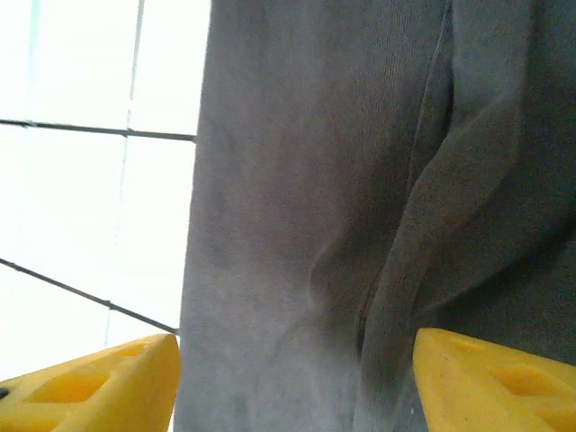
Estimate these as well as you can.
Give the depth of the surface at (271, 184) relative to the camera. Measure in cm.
15.5 centimeters
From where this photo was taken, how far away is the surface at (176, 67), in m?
0.179 meters
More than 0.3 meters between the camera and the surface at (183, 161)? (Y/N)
N
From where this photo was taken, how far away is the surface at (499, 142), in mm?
107 millimeters
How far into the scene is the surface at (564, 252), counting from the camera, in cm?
10.1 centimeters
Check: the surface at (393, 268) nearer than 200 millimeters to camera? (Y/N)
Y
